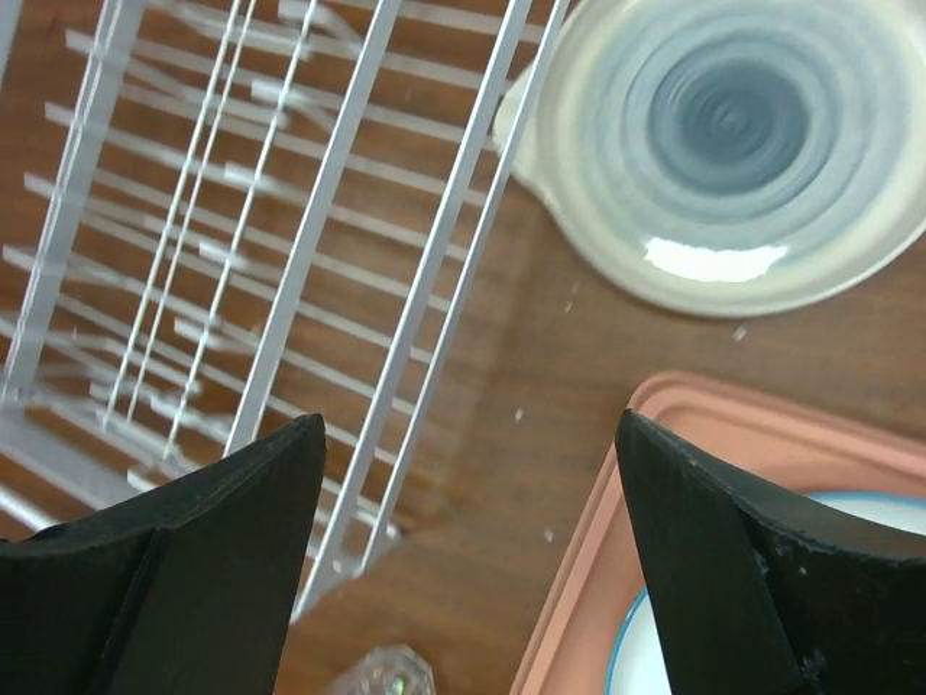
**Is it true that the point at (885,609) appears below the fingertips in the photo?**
yes

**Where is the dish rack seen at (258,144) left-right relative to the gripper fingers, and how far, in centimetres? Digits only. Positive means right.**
-13.5

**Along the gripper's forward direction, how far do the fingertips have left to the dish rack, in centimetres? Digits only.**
24.7

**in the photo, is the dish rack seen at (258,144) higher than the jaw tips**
yes

